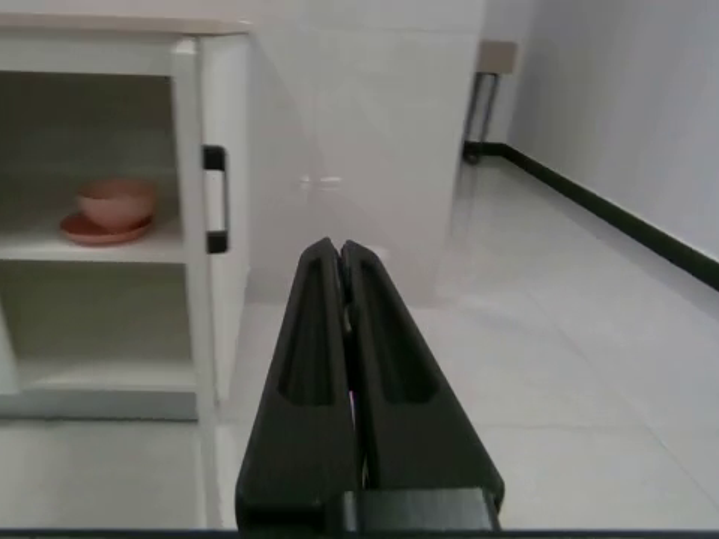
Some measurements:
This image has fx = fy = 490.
State which way the pink bowl at (117, 201) must move sideways for it to be horizontally centred in the photo. Answer: right
Is the width of the pink bowl at (117, 201) larger than 8.1 cm? Return a boolean. Answer: True
